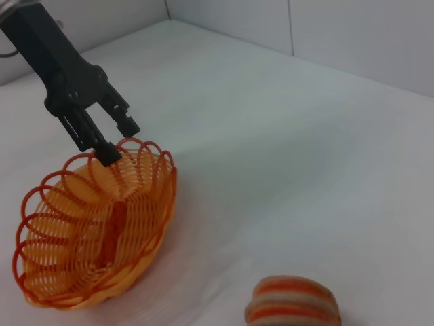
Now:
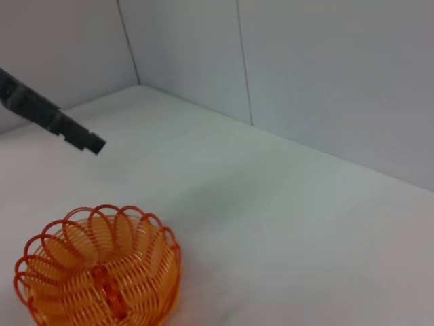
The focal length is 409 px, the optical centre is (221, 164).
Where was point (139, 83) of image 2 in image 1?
[169, 17]
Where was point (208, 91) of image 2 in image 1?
[242, 22]
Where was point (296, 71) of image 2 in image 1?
out of view
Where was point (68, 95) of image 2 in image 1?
[95, 29]
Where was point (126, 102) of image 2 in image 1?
[155, 37]
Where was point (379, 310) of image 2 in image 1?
out of view
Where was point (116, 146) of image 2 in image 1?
[143, 82]
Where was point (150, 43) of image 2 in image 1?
out of view
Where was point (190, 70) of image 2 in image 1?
out of view
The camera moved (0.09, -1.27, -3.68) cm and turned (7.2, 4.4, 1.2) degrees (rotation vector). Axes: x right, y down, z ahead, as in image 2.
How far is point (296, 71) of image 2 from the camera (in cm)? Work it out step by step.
Same point in image 1: out of view, so can't triangulate
Estimated depth ≈ 51.6 cm
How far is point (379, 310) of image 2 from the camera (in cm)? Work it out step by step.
Same point in image 1: out of view, so can't triangulate
Estimated depth ≈ 31.6 cm
